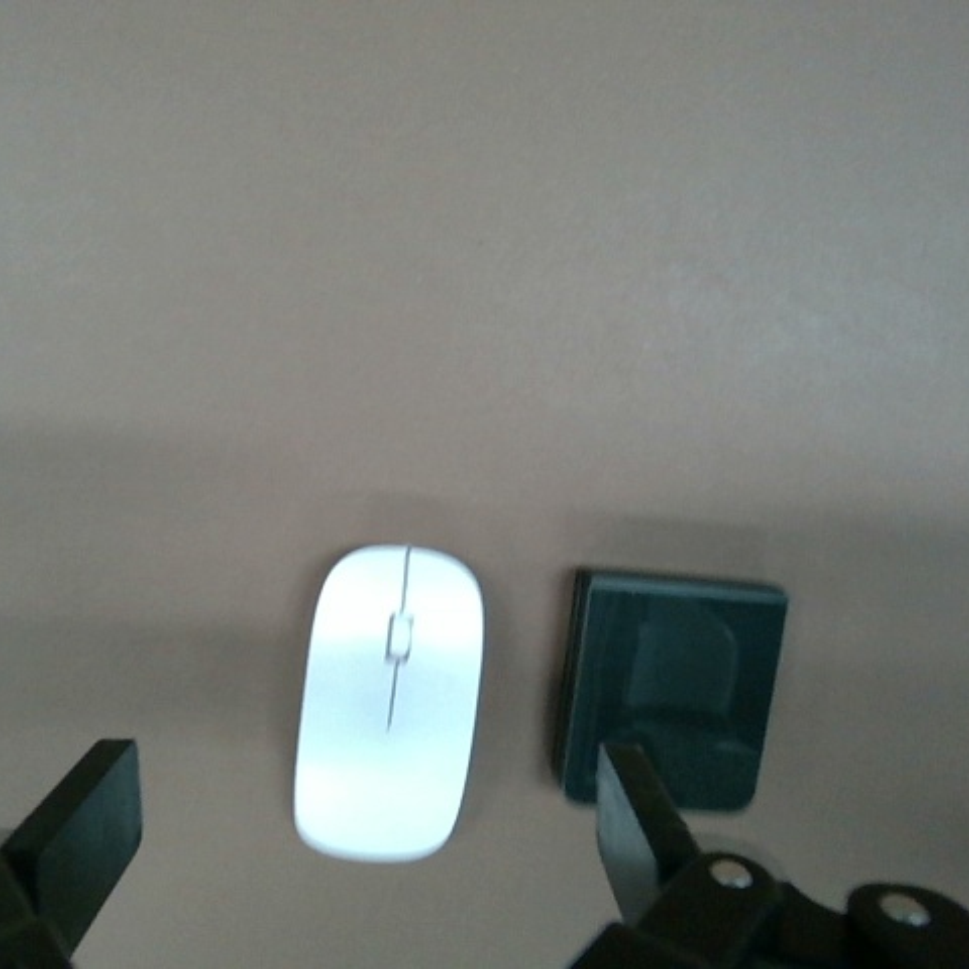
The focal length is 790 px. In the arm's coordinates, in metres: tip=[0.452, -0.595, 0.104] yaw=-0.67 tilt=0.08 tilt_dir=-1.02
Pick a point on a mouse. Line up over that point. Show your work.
Mouse: pixel (396, 640)
Going straight down, the gripper lands at: (366, 657)
Gap right in the picture ≈ 0.010 m
Gap up in the picture ≈ 0.005 m
Picture right, in the arm's axes = (cos(yaw), sin(yaw)) = (cos(-0.67), sin(-0.67)) = (0.784, -0.621)
Picture up, in the arm's axes = (-sin(yaw), cos(yaw)) = (0.621, 0.784)
Move = gap right × picture right + gap up × picture up = 0.010 × (0.784, -0.621) + 0.005 × (0.621, 0.784) = (0.011, -0.002) m
Target = tip + move = (0.452, -0.595) + (0.011, -0.002) = (0.463, -0.597) m
Distance to move = √(0.011² + (-0.002)²) = 0.011 m
Lined up already (within 0.02 m)? 0.011 < 0.02, so yes
